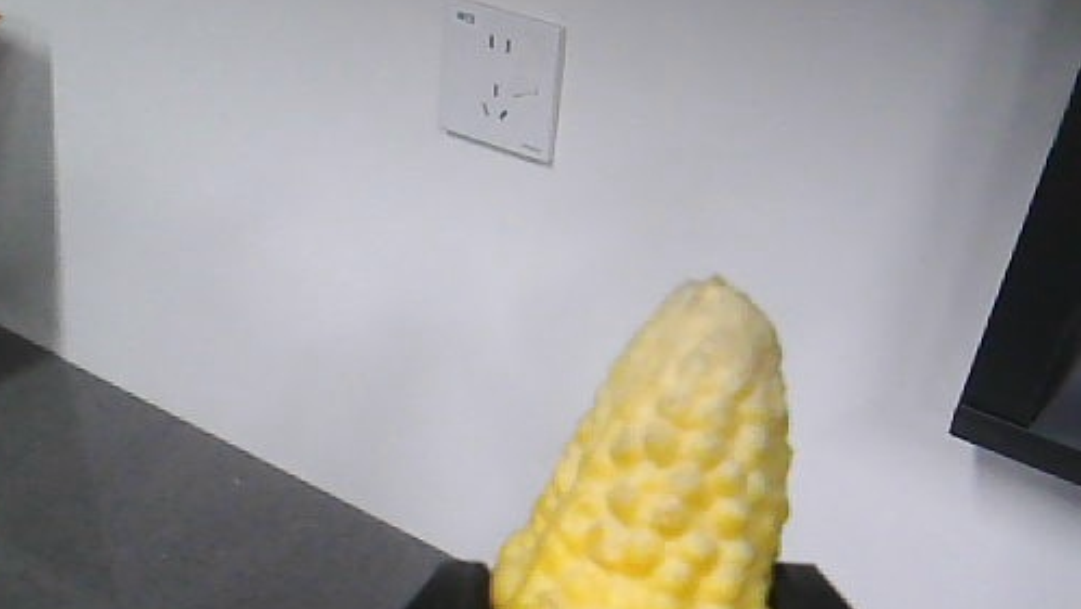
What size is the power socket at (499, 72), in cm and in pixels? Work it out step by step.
Actual span ≈ 8.6 cm
Opposite edges: (492, 144), (506, 11)
Span in pixels = √((506 - 492)² + (144 - 11)²) = 134 px
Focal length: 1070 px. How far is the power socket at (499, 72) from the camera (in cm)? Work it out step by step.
Distance = focal length · actual span / span in pixels = 1070 · 8.6 / 134 = 68.7 cm
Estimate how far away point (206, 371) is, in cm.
96.7
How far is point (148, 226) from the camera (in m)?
0.93
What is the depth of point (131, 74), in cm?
86.6
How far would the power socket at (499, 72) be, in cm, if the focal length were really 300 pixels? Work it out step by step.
Distance = focal length · actual span / span in pixels = 300 · 8.6 / 134 = 19.3 cm
